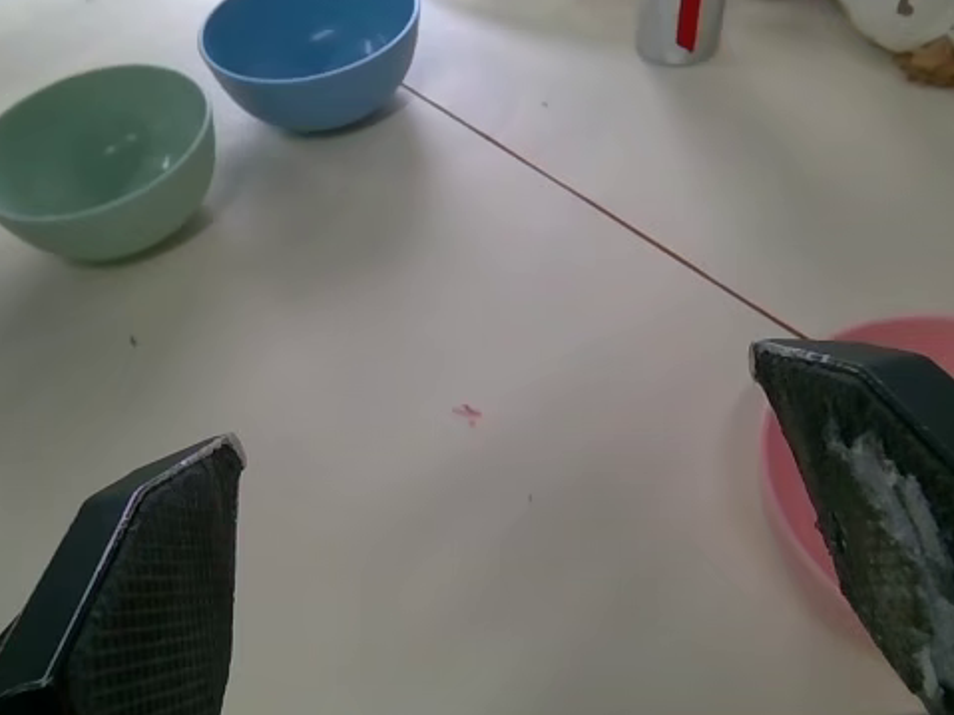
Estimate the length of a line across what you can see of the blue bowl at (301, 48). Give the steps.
Physical span ≈ 12.7 cm
Opposite edges: (205, 60), (415, 36)
Span in pixels = √((415 - 205)² + (60 - 36)²) = 211 px
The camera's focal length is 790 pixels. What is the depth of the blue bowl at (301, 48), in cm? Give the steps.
Depth = focal length × physical span / span in pixels = 790 × 12.7 / 211 = 47.5 cm
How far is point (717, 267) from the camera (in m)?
0.378
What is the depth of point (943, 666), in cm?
6.7
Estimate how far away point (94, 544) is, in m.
0.071
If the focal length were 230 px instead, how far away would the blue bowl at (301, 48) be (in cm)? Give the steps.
Depth = focal length × physical span / span in pixels = 230 × 12.7 / 211 = 13.8 cm
